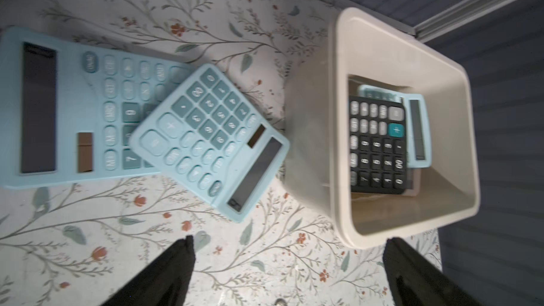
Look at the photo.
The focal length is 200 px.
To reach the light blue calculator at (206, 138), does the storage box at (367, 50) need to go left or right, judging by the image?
left

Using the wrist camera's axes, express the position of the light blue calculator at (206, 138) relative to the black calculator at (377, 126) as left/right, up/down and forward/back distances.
209 mm left / 15 mm down / 40 mm back

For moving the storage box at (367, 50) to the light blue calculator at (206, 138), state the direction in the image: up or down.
down

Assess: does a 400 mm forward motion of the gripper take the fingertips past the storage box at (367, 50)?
yes

